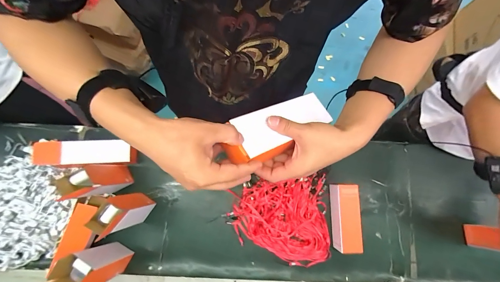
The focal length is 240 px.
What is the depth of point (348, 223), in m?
0.640
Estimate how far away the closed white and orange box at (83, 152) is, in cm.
66.1
